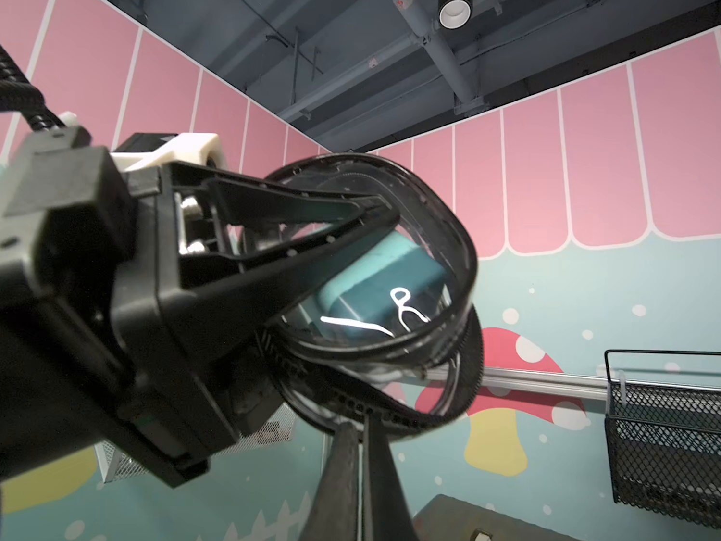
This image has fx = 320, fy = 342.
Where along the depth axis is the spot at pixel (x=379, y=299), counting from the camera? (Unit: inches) About 3.9 inches
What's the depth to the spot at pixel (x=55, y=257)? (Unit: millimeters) About 62 millimeters
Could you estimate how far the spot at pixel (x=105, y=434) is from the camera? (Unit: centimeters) About 8.0 centimeters
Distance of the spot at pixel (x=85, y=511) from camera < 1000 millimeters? Yes
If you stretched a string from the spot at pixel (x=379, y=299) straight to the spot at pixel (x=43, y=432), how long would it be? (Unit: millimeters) About 89 millimeters
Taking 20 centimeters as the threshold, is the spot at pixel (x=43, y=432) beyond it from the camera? No
